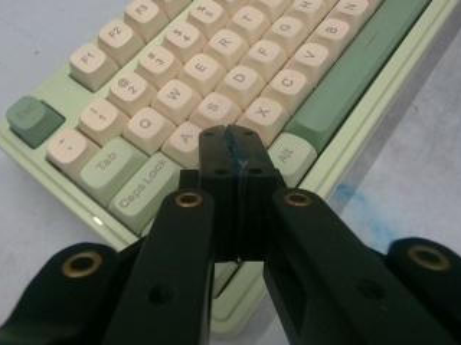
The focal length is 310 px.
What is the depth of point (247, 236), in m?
0.09
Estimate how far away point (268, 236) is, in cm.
8.5
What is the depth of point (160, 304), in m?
0.05
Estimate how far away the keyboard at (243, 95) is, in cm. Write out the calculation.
True size ≈ 20.3 cm
Endpoints: (7, 155), (426, 49)
Apparent size = √((426 - 7)² + (155 - 49)²) = 432 px
Distance = focal length · true size / apparent size = 310 · 20.3 / 432 = 14.6 cm
